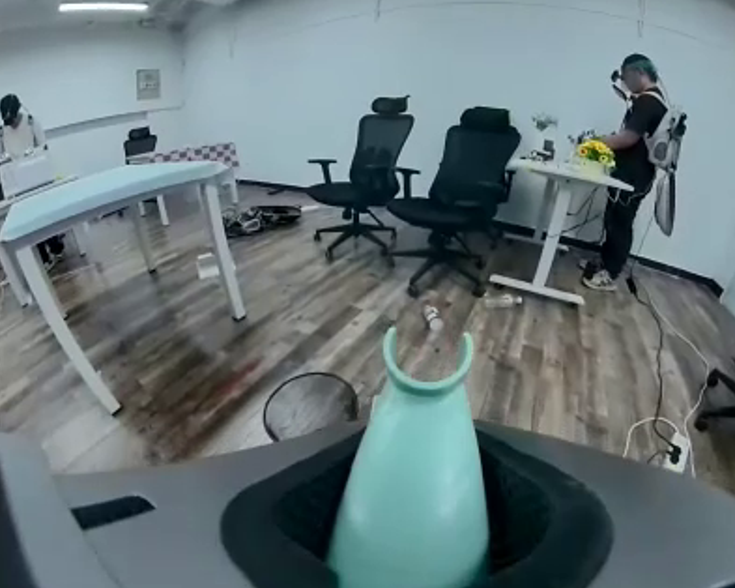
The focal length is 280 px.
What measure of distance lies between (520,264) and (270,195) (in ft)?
10.623

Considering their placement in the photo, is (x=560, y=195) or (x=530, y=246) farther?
(x=530, y=246)

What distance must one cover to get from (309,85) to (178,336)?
10.453 ft

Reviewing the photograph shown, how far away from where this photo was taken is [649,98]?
89.2cm

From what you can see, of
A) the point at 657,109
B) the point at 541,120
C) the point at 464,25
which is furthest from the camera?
the point at 464,25

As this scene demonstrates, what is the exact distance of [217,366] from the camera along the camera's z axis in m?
1.171

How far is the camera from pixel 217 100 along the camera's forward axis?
3.947 meters

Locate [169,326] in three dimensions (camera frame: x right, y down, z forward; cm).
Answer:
(-104.9, 17.7, 139.4)

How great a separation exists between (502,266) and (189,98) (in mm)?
6071

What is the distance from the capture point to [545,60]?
5.384 ft

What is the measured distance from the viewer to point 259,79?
3.354m

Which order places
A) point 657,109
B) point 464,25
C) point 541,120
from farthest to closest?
point 464,25
point 541,120
point 657,109

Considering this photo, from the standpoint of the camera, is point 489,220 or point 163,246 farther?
point 163,246

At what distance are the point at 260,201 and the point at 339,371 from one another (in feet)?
9.778

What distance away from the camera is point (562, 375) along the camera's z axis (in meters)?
1.015

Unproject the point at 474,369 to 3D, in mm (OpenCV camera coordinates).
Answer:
(432, 320, 1096)

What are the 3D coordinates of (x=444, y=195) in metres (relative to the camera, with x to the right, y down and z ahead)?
(0.485, -0.642, 1.722)

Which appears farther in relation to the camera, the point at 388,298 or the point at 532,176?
the point at 532,176

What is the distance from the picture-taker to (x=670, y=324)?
1.193 meters

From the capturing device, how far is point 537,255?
6.619 ft

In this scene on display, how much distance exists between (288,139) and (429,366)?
3.584 meters

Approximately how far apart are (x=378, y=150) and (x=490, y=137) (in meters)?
0.852

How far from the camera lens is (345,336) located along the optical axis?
131.5cm
